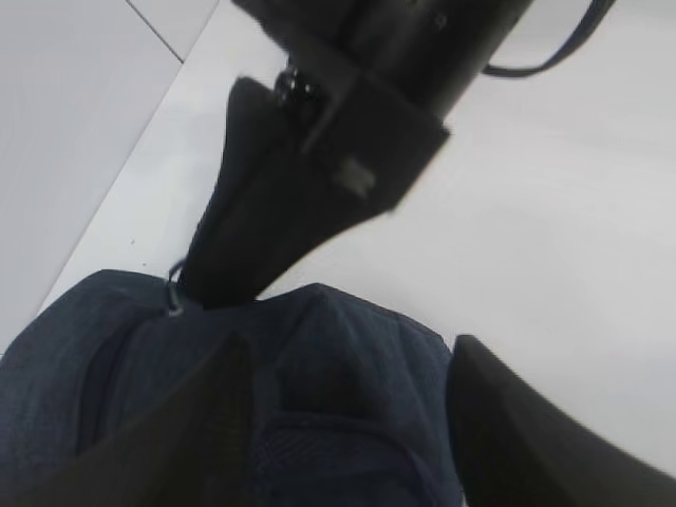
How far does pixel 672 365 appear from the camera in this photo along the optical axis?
273mm

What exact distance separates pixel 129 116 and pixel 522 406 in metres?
0.44

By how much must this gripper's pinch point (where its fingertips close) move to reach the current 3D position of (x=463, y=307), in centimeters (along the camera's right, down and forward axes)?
(7.4, 1.2, 19.7)

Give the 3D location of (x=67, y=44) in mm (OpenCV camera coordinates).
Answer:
(-199, -141, 385)

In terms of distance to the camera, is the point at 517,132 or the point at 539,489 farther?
the point at 517,132

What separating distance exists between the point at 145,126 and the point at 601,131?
1.196 feet

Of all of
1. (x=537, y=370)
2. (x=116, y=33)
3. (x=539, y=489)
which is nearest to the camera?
(x=539, y=489)

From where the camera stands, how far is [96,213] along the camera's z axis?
0.44 meters

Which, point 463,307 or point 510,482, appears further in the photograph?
point 463,307

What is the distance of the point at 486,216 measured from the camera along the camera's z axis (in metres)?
0.34

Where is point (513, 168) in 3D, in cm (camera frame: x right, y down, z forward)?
(11.5, -4.4, 34.2)

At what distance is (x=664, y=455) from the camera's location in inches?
10.22

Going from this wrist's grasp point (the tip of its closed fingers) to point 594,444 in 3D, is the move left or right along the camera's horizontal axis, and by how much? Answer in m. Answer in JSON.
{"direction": "right", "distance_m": 0.035}

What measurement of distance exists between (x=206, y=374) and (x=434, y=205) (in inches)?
10.65

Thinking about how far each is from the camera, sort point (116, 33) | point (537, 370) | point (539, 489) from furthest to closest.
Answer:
point (116, 33) > point (537, 370) > point (539, 489)

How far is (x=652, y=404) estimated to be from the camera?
269mm

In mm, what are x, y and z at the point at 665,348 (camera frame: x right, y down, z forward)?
(173, 59, 277)

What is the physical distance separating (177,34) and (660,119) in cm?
38.7

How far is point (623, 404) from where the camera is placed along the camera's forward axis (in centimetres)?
27.3

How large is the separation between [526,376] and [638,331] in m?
0.06

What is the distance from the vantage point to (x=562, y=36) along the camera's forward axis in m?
0.37

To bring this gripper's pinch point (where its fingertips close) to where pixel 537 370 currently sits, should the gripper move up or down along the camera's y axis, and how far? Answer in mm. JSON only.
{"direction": "down", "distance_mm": 43}

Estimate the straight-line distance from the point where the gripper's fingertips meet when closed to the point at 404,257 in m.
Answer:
0.23

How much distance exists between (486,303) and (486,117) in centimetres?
13.3

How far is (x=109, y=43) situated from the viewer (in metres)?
0.41

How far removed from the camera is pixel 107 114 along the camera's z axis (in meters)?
0.43

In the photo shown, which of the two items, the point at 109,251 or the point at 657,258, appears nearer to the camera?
the point at 657,258
